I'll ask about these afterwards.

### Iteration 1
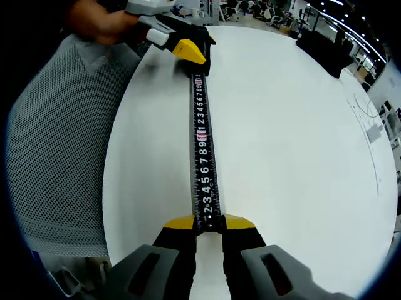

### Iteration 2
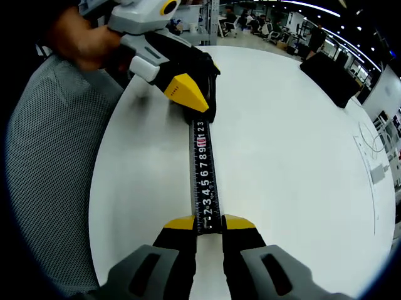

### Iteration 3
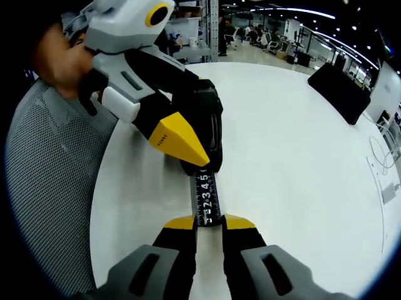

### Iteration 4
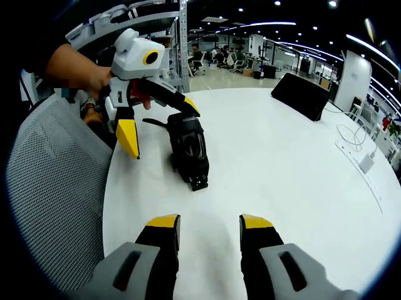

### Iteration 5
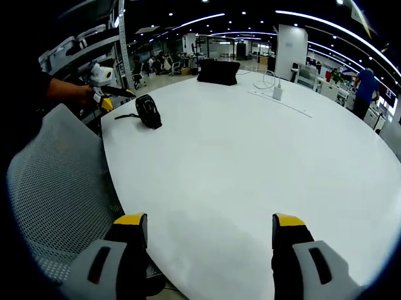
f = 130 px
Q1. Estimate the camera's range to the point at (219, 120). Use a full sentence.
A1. The z-distance from the camera to the point at (219, 120) is 13.9 in.

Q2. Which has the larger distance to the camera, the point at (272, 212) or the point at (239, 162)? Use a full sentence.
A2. Seen from the camera, of the point at (272, 212) and the point at (239, 162) the further one is the point at (239, 162).

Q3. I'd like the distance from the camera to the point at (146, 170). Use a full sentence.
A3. The point at (146, 170) appears at a camera distance of 9.6 in.

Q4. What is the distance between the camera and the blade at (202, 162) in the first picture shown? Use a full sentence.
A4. From the lens, the blade at (202, 162) in the first picture shown is about 5.3 in away.

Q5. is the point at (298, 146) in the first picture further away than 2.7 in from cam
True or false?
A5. True.

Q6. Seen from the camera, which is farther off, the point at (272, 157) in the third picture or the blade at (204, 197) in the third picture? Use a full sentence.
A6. Given the point at (272, 157) in the third picture and the blade at (204, 197) in the third picture, the farther one from the lens is the point at (272, 157) in the third picture.

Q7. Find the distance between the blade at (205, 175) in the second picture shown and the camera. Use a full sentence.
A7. From the lens, the blade at (205, 175) in the second picture shown is about 5.2 in away.

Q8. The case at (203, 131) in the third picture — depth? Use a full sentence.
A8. The case at (203, 131) in the third picture has a depth from the camera of 4.4 in.

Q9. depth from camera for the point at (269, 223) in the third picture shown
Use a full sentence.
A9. The picture puts the point at (269, 223) in the third picture shown at a depth of 4.5 in.

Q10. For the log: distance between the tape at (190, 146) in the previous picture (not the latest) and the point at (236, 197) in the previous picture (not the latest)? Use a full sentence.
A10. A string stretched from the tape at (190, 146) in the previous picture (not the latest) to the point at (236, 197) in the previous picture (not the latest) would measure 3.7 in.

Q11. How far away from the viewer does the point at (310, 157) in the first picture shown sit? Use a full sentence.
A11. The depth of the point at (310, 157) in the first picture shown is 5.5 in.

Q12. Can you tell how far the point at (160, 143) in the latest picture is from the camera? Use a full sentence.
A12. From where the picture was taken, the point at (160, 143) in the latest picture is about 11.8 in away.

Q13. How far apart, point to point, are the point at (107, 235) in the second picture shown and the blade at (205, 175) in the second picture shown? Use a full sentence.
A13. The vector from the point at (107, 235) in the second picture shown to the blade at (205, 175) in the second picture shown has a length of 5.7 in.

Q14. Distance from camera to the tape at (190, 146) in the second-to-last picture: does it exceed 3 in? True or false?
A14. True.

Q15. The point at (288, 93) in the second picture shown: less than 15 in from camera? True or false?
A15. True.

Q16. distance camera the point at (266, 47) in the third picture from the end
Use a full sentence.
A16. The point at (266, 47) in the third picture from the end appears at a camera distance of 127.0 in.

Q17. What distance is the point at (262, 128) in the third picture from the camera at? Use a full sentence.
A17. The distance between the lens and the point at (262, 128) in the third picture is 7.5 in.

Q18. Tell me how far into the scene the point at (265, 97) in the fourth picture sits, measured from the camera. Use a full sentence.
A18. Seen from the camera, the point at (265, 97) in the fourth picture lies at a depth of 18.2 in.

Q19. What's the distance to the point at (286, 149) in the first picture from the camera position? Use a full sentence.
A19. From the lens, the point at (286, 149) in the first picture is about 5.8 in away.

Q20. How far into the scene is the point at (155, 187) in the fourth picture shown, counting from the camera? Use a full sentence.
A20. The point at (155, 187) in the fourth picture shown sits 7.5 in from the camera.

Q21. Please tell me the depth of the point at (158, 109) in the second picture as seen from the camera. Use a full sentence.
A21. The picture puts the point at (158, 109) in the second picture at a depth of 7.8 in.

